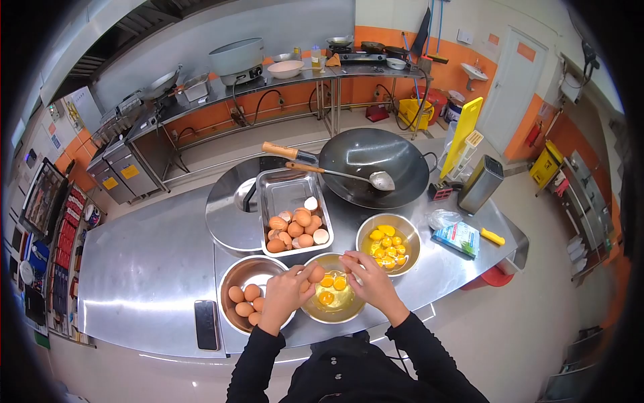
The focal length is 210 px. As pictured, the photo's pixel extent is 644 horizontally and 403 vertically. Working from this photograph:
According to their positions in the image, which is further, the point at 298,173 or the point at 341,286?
the point at 298,173

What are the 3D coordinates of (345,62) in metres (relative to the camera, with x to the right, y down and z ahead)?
(0.225, -1.375, 1.591)

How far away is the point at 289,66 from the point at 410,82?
177.4 centimetres

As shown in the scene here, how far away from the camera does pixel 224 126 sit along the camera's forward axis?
227.9cm

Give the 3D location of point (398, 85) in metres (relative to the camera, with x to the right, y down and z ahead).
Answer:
(1.034, -1.659, 2.290)

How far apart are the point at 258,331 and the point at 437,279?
0.547 m

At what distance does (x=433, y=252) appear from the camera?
25.57 inches

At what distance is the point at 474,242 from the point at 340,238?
506mm

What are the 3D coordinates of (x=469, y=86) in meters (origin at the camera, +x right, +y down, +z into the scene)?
(2.359, -1.963, 2.251)

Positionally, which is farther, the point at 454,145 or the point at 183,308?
the point at 454,145

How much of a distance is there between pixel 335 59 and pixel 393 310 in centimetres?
194.2

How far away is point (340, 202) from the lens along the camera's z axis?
72.3 centimetres

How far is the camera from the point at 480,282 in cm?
93.6

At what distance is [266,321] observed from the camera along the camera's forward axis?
13.73 inches

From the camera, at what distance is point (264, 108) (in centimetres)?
220.5

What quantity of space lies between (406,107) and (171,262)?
275.7cm

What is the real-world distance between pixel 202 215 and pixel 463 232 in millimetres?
988

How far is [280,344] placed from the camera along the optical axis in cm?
37.4

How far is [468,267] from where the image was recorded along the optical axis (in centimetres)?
57.5

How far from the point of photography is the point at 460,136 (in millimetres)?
627
